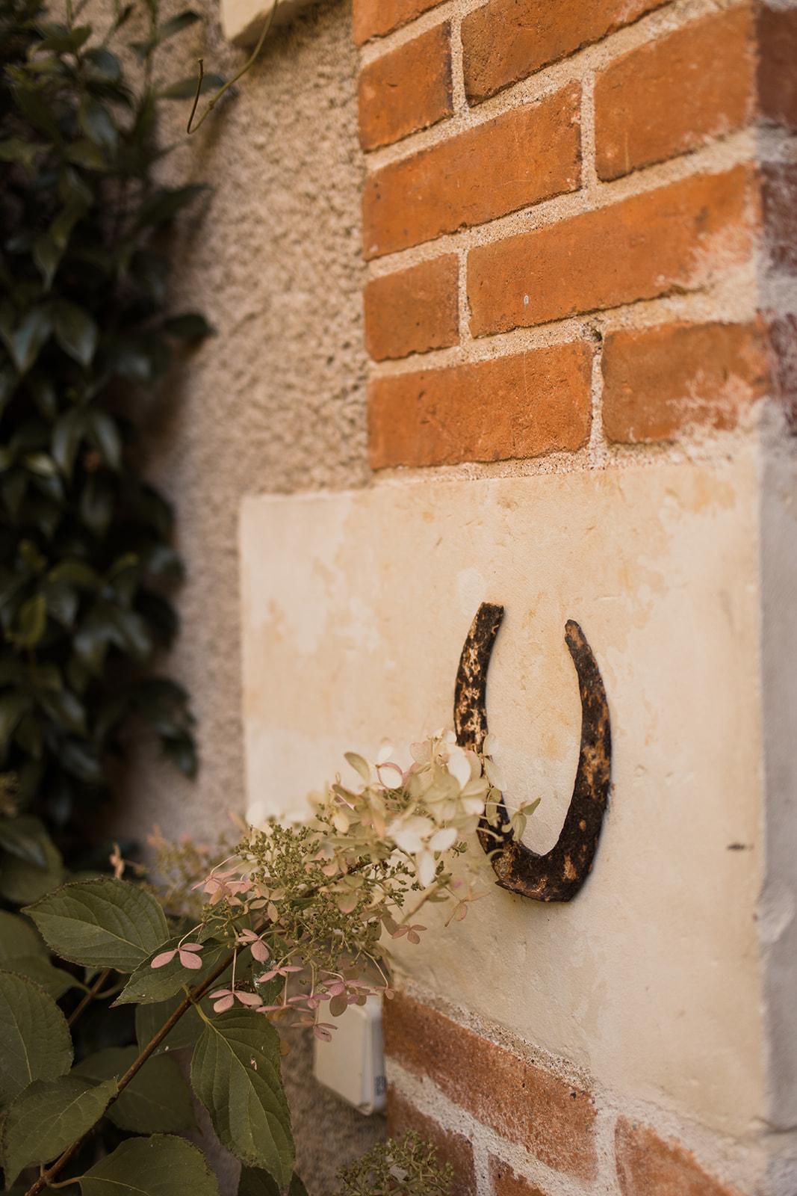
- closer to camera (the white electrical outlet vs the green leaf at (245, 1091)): the green leaf
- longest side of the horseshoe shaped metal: 8 inches
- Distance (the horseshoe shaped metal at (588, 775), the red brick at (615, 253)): 13 inches
